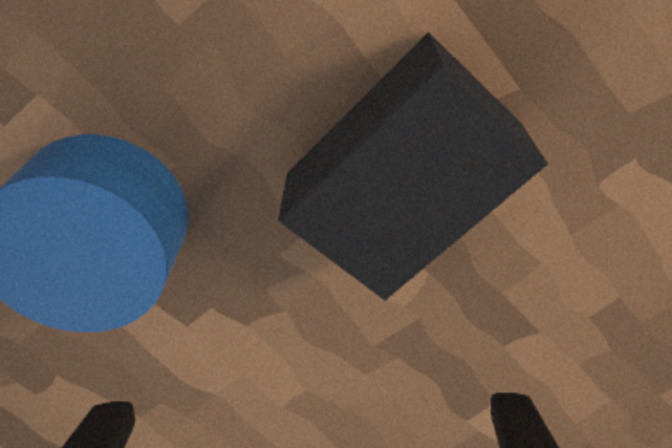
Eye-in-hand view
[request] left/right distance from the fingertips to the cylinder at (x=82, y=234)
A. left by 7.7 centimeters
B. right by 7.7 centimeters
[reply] A
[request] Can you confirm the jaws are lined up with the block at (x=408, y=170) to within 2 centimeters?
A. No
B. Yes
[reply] A
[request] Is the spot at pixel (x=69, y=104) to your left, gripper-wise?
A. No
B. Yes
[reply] B
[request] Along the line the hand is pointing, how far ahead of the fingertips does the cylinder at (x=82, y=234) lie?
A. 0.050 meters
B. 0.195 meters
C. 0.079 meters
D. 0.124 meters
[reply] C
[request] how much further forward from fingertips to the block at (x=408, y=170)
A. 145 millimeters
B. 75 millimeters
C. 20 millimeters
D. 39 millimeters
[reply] B
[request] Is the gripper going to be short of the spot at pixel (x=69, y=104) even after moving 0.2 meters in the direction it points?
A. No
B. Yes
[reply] A
